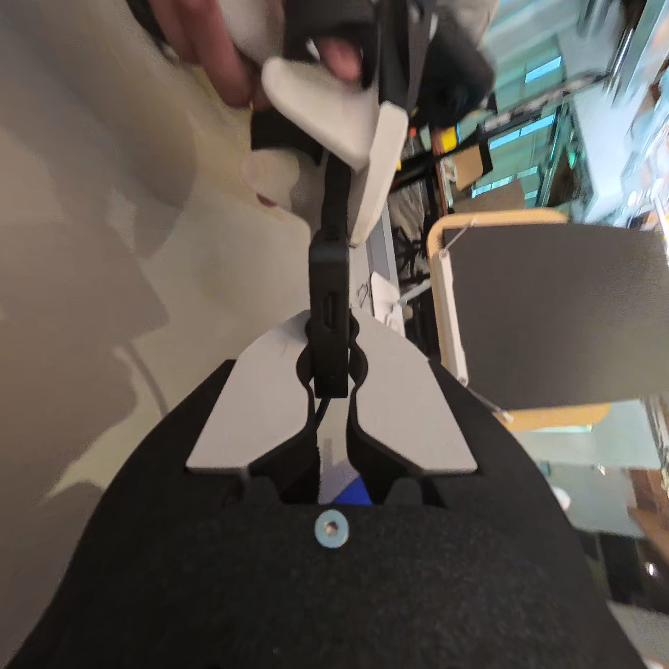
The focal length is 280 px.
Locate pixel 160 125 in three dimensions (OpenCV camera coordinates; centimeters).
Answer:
(-12.5, -15.0, 20.2)

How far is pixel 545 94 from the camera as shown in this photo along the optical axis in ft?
2.858

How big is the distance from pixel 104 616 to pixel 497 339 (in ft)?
1.512

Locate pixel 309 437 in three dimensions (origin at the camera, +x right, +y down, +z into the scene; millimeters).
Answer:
(-6, 26, 71)

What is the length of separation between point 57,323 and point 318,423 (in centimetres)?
13.7

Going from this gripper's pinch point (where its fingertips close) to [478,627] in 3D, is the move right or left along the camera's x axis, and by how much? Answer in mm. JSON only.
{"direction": "right", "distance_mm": 21}

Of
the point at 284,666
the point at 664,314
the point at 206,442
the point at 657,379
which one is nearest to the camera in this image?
the point at 284,666

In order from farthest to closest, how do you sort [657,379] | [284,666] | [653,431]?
1. [653,431]
2. [657,379]
3. [284,666]

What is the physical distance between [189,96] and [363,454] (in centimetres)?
30.1

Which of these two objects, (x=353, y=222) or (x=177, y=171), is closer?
(x=353, y=222)

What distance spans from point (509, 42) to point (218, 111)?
6.962 metres

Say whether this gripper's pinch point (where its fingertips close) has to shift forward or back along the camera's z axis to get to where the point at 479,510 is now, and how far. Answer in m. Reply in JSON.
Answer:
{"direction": "back", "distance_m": 0.088}

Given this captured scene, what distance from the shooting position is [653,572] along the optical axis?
4.507 m

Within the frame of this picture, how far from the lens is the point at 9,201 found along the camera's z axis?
13.0 centimetres

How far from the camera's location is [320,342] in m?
0.099

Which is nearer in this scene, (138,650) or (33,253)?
(138,650)

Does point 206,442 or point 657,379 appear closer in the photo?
point 206,442

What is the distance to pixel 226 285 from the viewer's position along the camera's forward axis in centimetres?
23.0

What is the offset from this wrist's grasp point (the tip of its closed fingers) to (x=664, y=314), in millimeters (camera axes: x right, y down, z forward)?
(552, -24, 326)

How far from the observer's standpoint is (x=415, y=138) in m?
4.388

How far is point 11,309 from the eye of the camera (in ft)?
0.410

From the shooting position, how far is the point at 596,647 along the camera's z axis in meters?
0.039

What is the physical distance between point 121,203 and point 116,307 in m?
0.066

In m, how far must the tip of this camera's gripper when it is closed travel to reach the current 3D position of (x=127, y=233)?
0.139

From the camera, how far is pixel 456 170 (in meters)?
2.535

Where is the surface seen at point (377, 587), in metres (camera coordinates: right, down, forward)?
(0.007, 0.038, 0.043)

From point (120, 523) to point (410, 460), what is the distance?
0.195 ft
